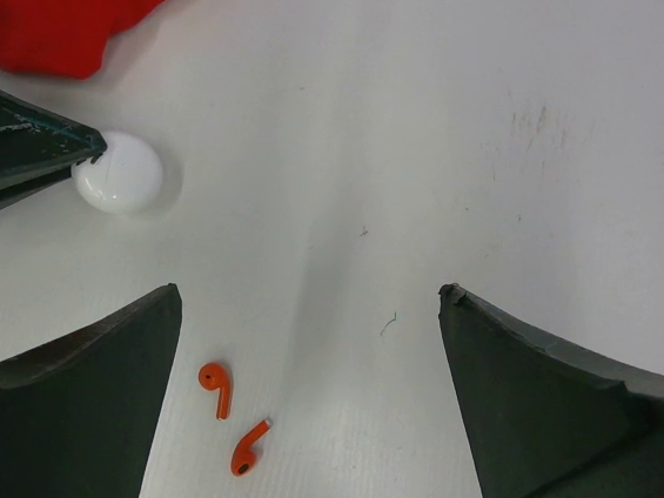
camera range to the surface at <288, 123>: 0.304 metres
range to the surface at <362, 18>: 0.326 metres
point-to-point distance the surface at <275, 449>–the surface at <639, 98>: 0.349 metres
